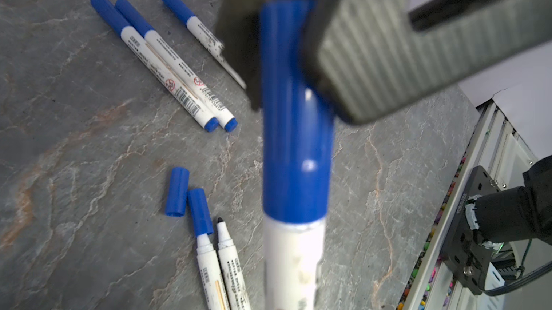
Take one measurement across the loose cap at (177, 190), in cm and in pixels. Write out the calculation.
Real size ~ 3.5 cm
Edges: (174, 216), (181, 167)
Size in the image = sqrt((181 - 174)**2 + (216 - 167)**2) = 49 px
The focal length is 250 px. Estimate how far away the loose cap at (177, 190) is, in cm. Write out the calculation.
Depth = focal length * real size / size in the image = 250 * 3.5 / 49 = 17.9 cm
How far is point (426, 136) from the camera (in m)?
0.370
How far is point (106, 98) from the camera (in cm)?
19.2
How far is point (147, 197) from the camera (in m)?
0.184
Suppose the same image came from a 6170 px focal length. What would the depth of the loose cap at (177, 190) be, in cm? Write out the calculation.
Depth = focal length * real size / size in the image = 6170 * 3.5 / 49 = 440.7 cm
